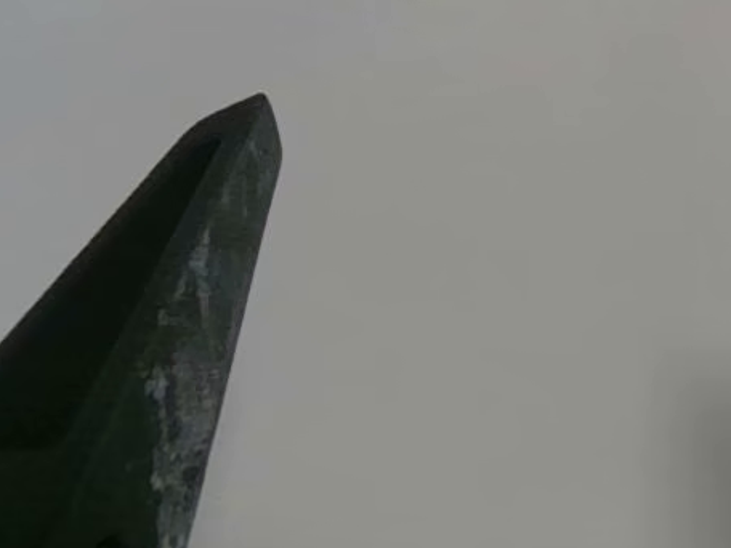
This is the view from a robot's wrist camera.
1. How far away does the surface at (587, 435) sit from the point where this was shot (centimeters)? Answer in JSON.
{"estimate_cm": 19.2}
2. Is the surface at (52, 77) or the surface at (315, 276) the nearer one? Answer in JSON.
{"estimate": "surface at (315, 276)"}
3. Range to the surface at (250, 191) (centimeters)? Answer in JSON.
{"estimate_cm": 11.6}
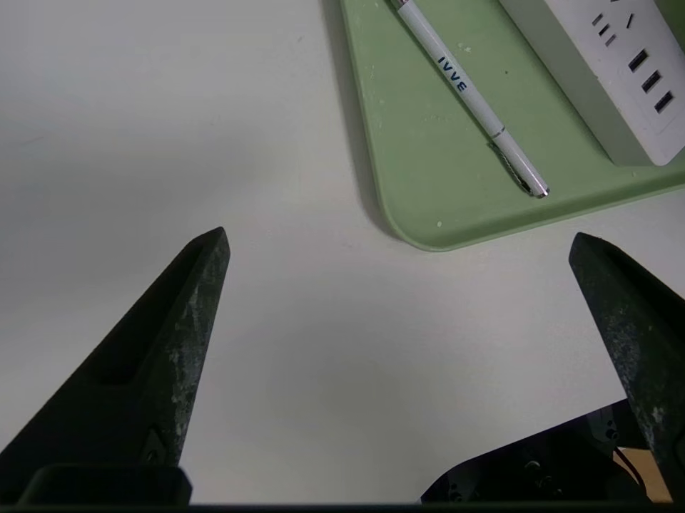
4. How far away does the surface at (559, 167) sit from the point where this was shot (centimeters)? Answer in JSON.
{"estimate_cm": 26.8}
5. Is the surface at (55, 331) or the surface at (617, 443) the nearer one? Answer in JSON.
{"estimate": "surface at (55, 331)"}
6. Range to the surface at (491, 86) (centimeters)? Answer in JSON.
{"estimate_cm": 25.0}
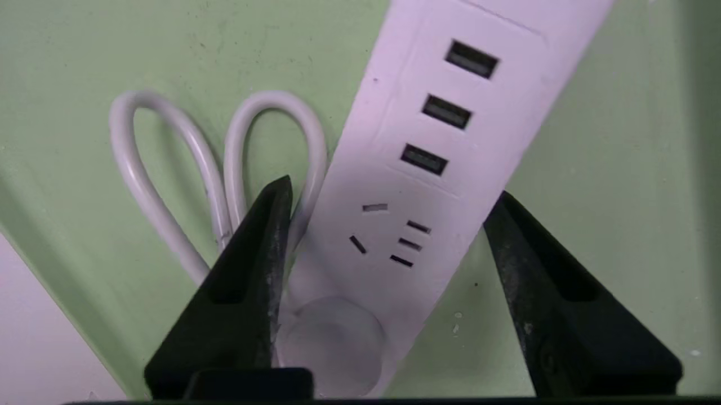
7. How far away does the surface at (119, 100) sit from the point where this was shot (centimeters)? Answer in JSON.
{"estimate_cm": 13.2}
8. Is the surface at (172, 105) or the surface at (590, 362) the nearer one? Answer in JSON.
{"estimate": "surface at (590, 362)"}
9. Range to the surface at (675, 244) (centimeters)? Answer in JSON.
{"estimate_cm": 13.0}
